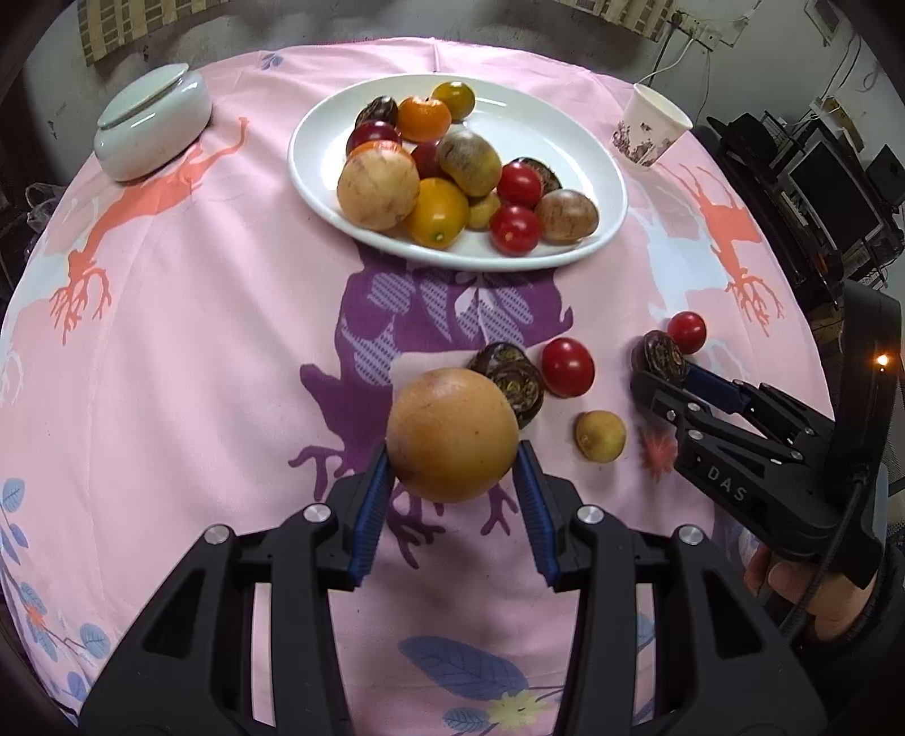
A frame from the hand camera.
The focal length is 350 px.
For the large tan round fruit at (451,428) and the red tomato at (567,364) to be equally far from the camera by moving only the red tomato at (567,364), should the red tomato at (567,364) go toward the camera or away from the camera?
toward the camera

Would a camera move just long enough to touch the large tan round fruit at (451,428) be too short to touch the red tomato at (567,364)?
yes

